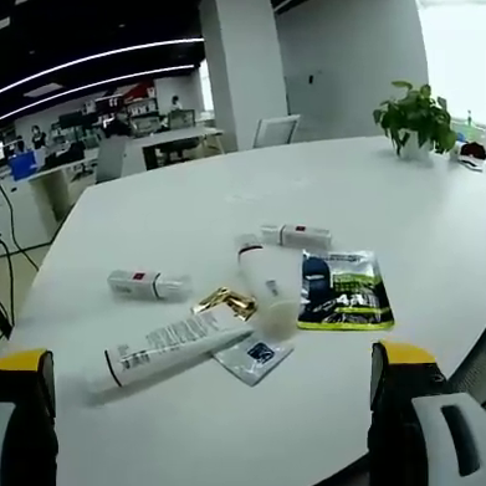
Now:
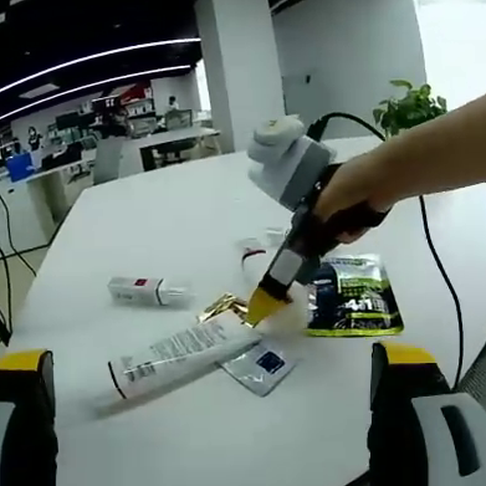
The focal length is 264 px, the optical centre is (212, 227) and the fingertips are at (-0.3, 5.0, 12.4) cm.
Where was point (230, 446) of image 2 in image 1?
[220, 434]
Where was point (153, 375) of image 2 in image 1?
[148, 364]
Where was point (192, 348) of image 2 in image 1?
[185, 338]
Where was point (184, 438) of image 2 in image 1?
[176, 424]
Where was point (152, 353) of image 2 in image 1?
[147, 342]
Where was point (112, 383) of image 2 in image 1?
[108, 371]
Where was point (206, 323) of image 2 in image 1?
[200, 315]
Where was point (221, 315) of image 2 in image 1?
[215, 307]
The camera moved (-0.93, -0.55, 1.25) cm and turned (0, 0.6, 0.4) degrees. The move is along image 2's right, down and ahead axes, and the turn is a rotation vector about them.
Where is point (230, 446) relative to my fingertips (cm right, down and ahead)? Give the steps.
Same point in image 1: (220, 434)
Lens distortion: too large to triangulate
Depth by eye ≈ 16.1 cm
Right of the camera ≈ 1.5 cm
Down from the camera ≈ 18.1 cm
Offset = (right, down, depth) − fingertips = (1.5, 18.1, 16.1) − (-0.3, 5.0, 12.4) = (1.8, 13.1, 3.7) cm
Between the fingers? no
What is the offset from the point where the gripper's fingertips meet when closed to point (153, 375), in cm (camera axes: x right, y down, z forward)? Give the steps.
Same point in image 1: (148, 364)
Lens distortion: too large to triangulate
Depth by eye ≈ 21.5 cm
Right of the camera ≈ -5.5 cm
Down from the camera ≈ 13.9 cm
Offset = (right, down, depth) − fingertips = (-5.5, 13.9, 21.5) − (-0.3, 5.0, 12.4) = (-5.2, 8.9, 9.1) cm
Between the fingers? no
